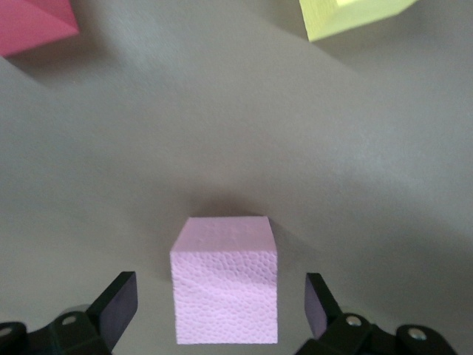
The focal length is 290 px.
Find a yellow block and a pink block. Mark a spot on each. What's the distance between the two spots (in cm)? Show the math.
Yellow block: pixel (327, 18), depth ≈ 15.5 cm
Pink block: pixel (224, 257), depth ≈ 15.4 cm
Gap across the image ≈ 14.1 cm
Depth gap = 15.5 - 15.4 = 0.1 cm
Total distance = √(gap across the image² + depth gap²) = √(14.1² + 0.1²) = 14.1 cm
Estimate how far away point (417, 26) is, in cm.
19.2
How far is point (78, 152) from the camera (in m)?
0.210
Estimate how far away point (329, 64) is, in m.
0.197
